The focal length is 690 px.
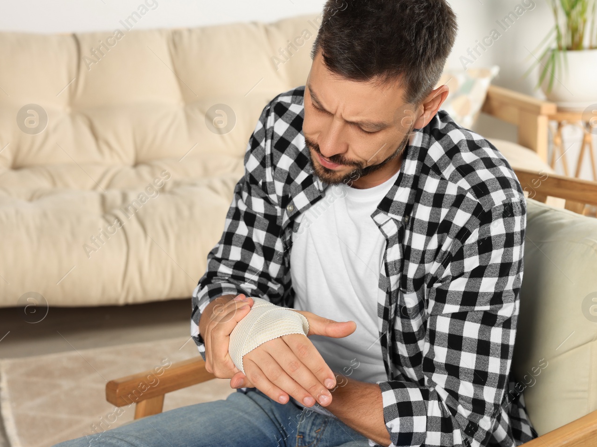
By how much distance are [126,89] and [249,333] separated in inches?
82.0

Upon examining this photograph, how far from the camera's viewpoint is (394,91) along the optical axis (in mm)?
916

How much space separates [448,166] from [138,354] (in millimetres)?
1452

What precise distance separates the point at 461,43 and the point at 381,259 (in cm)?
264

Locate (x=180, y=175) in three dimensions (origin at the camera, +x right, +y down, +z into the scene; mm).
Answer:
(-444, -181, 2593)

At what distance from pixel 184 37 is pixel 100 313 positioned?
46.4 inches

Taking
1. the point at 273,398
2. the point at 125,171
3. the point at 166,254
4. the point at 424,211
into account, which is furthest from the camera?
the point at 125,171

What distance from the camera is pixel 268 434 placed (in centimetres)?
100

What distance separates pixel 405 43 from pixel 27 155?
2.06m

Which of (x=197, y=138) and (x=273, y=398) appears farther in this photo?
(x=197, y=138)

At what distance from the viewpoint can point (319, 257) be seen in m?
1.08

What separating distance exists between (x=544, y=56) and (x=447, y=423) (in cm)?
286

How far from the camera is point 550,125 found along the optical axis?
3355mm

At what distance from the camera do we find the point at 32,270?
82.7 inches

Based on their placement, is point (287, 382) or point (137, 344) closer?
point (287, 382)

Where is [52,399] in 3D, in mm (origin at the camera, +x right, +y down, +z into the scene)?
(-677, 486, 1917)

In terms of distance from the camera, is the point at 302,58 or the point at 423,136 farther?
the point at 302,58

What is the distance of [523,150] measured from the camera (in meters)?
2.64

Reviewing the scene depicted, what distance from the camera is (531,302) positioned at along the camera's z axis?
3.22 ft

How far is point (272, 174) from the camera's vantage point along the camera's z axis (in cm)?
113

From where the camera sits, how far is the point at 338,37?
0.91 meters

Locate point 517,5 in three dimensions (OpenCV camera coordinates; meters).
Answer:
(1.10, -1.10, 3.42)

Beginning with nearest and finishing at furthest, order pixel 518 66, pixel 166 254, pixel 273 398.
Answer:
pixel 273 398 → pixel 166 254 → pixel 518 66
